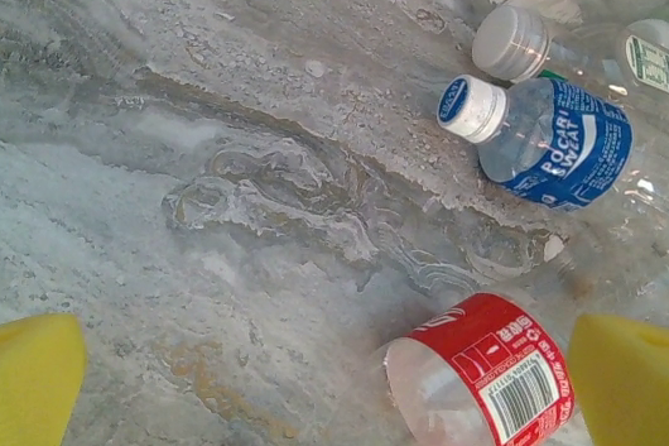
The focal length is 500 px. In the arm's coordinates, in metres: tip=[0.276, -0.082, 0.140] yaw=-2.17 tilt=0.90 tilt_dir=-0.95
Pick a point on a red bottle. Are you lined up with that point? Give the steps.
Red bottle: at (482, 384)
Where the gripper would land, going straight down: (200, 347)
Offset right in the picture ≈ 0.092 m
Offset up in the picture ≈ -0.012 m
Picture right, in the arm's axes = (cos(yaw), sin(yaw)) = (cos(-2.17), sin(-2.17)) = (-0.564, -0.826)
Picture up, in the arm's axes = (-sin(yaw), cos(yaw)) = (0.826, -0.564)
Move = offset right * picture right + offset up * picture up = 0.092 * (-0.564, -0.826) + (-0.012) * (0.826, -0.564) = (-0.062, -0.069) m
Target = tip + move = (0.276, -0.082) + (-0.062, -0.069) = (0.214, -0.151) m
Length of the move = sqrt((-0.062)^2 + (-0.069)^2) = 0.093 m
Lined up (within 0.02 m)? 0.093 >= 0.02, so no
